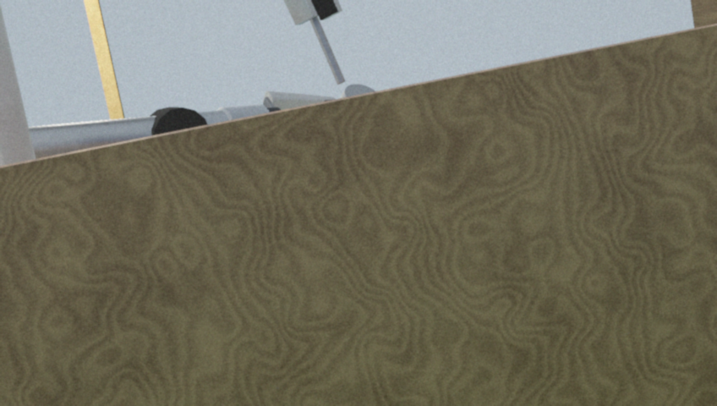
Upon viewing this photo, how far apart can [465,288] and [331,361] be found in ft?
0.38

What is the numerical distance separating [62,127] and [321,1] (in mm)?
668

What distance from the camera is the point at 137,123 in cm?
156.2

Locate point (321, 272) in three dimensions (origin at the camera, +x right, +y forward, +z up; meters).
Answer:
(-0.028, 0.869, -0.052)

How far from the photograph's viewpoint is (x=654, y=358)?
92.1 centimetres

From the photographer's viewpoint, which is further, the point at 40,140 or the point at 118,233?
the point at 40,140

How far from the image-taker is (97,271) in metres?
0.84

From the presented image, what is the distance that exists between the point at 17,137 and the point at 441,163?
531 mm

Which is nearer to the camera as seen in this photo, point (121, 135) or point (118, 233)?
point (118, 233)

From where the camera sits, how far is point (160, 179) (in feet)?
2.76

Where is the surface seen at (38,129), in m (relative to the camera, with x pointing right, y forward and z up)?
(-0.425, 1.540, 0.097)

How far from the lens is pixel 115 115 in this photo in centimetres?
311.1

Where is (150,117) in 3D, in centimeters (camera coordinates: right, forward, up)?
(-28.2, 157.6, 11.7)

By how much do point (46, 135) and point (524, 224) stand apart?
0.85 m

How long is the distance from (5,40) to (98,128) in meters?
0.36

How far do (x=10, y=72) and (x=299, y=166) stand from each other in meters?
0.48

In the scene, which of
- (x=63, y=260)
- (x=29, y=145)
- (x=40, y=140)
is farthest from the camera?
(x=40, y=140)

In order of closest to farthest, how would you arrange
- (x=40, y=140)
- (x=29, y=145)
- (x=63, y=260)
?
(x=63, y=260), (x=29, y=145), (x=40, y=140)

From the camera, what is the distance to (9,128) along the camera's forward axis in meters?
1.20

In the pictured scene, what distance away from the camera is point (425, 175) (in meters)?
0.87

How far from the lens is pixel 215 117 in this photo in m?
1.60

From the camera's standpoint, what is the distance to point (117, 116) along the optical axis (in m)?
3.11
